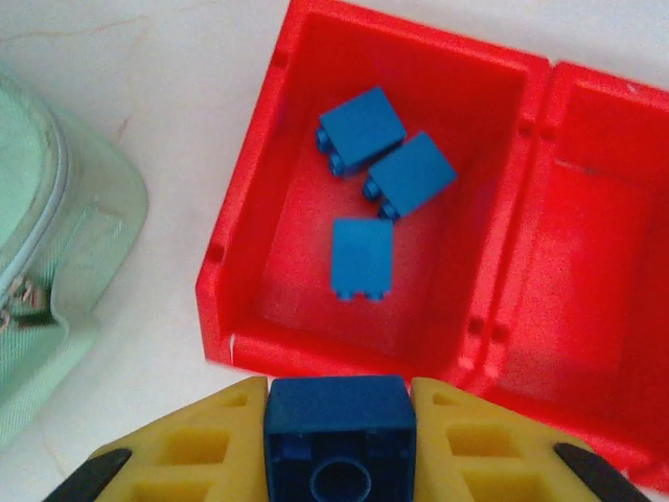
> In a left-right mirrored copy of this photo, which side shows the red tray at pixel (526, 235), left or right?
left
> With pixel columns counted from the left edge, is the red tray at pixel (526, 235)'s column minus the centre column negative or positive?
positive
